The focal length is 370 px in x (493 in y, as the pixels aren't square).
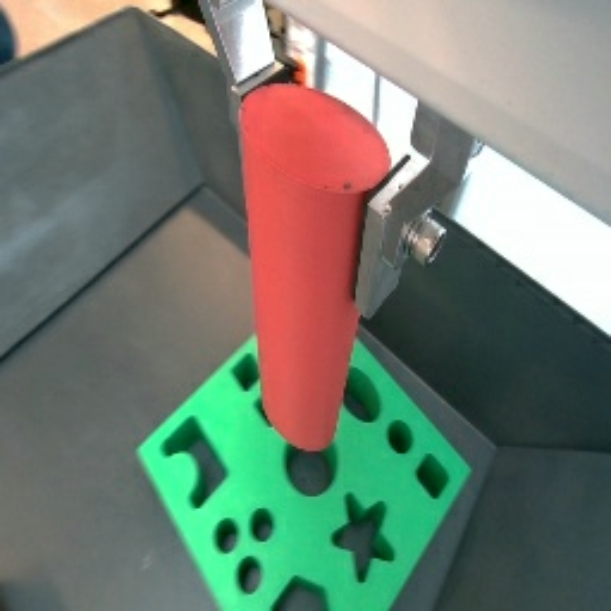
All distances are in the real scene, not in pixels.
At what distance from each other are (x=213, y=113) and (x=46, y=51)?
8.33 inches

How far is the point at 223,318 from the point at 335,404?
0.312 m

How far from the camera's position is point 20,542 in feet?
1.185

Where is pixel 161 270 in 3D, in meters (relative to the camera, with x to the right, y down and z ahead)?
(-0.189, -0.036, 0.513)

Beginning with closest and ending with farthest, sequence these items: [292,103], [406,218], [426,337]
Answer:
[406,218] → [292,103] → [426,337]

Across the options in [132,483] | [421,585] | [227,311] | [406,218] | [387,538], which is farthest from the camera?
[227,311]

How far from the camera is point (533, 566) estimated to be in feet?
1.049

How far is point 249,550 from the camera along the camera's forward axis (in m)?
0.322

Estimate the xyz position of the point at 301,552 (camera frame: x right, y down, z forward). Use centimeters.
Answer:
(0.3, 16.2, 32.3)

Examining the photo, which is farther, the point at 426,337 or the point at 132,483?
the point at 426,337

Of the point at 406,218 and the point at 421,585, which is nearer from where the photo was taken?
the point at 406,218

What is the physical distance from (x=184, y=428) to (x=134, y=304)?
17.5 cm

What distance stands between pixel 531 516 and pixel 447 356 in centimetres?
13.9

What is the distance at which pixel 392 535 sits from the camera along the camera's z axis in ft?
1.087

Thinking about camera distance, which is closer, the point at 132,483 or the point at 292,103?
the point at 292,103

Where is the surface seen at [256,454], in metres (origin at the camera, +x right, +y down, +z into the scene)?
(-0.040, 0.108, 0.359)

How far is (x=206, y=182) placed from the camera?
22.99 inches

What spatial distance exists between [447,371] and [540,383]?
0.304 ft

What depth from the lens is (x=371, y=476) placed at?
354 mm

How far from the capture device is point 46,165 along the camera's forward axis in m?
0.468

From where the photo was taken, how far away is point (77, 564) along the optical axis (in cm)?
35.5

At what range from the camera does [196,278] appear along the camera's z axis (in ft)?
1.672

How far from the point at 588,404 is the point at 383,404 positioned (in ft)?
0.617
